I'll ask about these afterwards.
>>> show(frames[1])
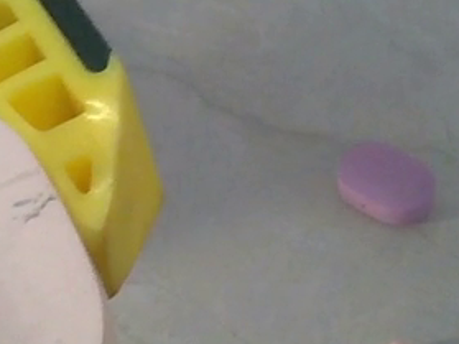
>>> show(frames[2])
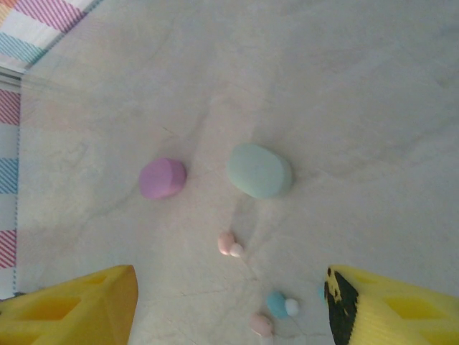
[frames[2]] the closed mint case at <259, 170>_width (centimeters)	4.1
